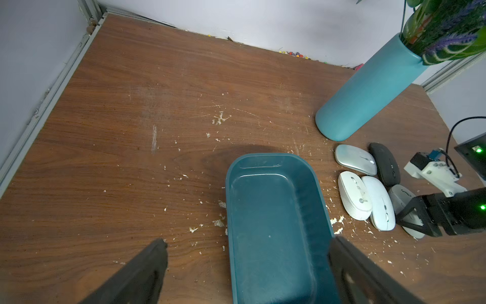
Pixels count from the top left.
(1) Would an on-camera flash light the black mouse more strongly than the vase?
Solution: no
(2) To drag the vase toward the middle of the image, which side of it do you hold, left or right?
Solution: left
